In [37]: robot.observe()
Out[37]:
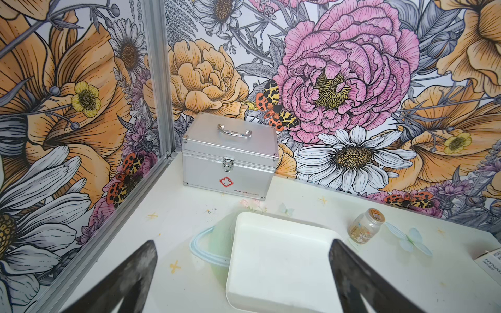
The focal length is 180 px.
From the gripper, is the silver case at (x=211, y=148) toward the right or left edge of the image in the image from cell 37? Left
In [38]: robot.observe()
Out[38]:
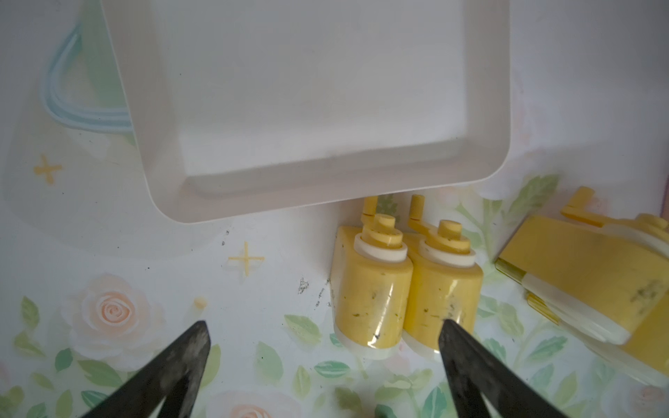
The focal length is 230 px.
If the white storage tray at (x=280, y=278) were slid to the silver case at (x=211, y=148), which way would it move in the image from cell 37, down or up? Up
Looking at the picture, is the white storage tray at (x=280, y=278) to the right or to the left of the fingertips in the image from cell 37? Right
